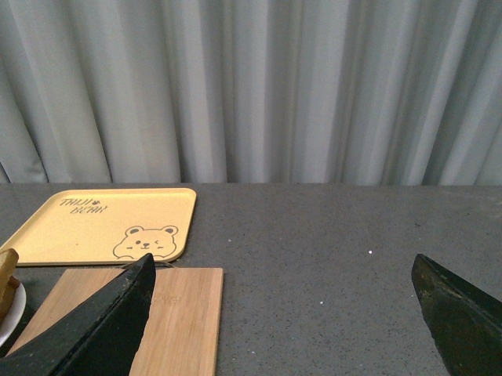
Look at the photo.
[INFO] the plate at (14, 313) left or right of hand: Left
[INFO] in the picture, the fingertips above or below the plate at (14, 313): Above
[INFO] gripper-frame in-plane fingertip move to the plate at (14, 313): 0.31 m to the left, 0.26 m down
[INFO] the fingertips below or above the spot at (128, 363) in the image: Above
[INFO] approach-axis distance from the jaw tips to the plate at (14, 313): 0.18 m
